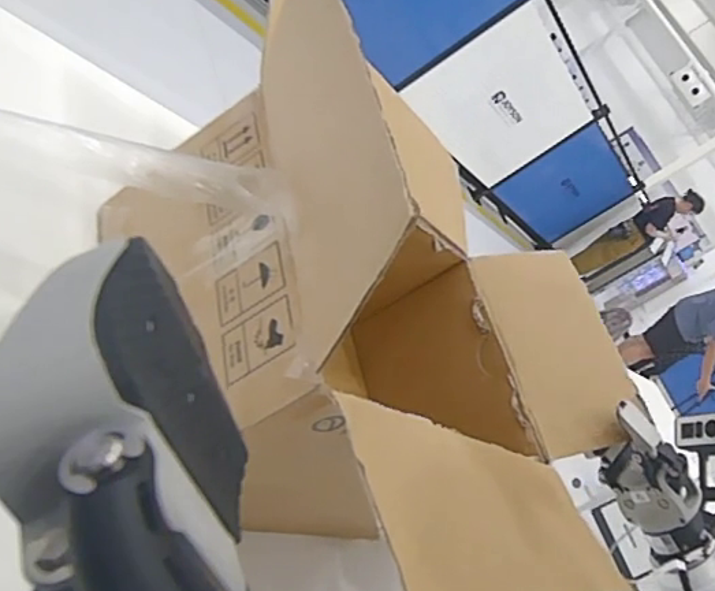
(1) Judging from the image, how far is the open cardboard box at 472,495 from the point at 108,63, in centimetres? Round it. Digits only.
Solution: 181
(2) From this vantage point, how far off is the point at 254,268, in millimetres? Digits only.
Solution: 361
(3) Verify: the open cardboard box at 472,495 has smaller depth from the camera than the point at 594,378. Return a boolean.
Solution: true
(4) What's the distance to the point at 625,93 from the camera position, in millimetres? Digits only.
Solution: 6438
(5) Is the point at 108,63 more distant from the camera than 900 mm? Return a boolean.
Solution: true
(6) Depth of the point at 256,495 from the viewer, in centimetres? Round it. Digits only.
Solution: 43
